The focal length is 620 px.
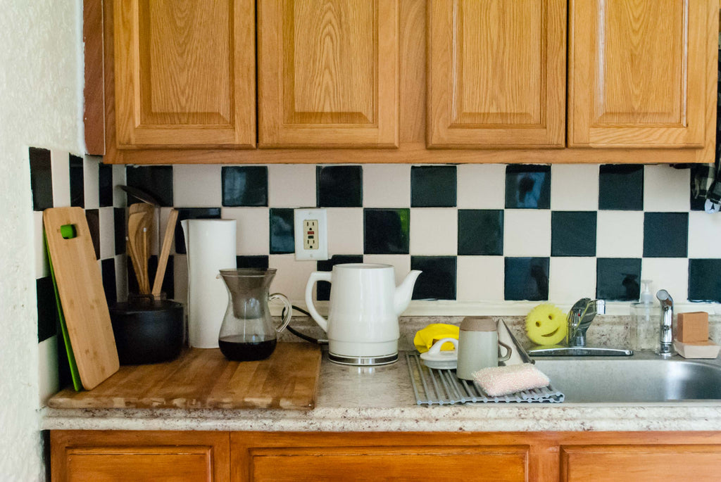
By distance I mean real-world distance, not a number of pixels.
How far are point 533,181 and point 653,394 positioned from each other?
2.24 ft

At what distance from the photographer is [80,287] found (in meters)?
1.43

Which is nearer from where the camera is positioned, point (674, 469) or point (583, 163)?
point (674, 469)

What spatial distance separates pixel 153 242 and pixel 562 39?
1280mm

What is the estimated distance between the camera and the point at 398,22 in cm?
153

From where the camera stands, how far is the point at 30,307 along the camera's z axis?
1.30 meters

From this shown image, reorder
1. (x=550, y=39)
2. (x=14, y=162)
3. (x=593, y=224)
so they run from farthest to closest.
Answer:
(x=593, y=224), (x=550, y=39), (x=14, y=162)

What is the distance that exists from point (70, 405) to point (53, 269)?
0.95 ft

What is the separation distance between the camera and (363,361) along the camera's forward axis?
1610 millimetres

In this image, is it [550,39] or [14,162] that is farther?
[550,39]

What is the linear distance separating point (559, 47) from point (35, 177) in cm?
123

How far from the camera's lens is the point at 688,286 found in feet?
6.20

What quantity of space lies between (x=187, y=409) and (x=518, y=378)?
712mm

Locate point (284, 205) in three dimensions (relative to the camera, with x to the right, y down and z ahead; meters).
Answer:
(-0.23, -0.11, 1.89)

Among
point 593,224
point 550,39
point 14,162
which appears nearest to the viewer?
point 14,162

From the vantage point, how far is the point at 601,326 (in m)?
1.87

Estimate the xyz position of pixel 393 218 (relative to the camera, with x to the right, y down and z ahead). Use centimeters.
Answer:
(10, -7, 189)

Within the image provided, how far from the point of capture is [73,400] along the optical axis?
1311 mm

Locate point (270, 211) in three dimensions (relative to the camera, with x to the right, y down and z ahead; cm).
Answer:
(-27, -9, 189)

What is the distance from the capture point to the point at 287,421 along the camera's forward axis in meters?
1.31

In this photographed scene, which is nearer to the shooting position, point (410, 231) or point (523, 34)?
point (523, 34)

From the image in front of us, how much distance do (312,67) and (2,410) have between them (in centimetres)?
100

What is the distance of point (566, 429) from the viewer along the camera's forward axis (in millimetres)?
1316
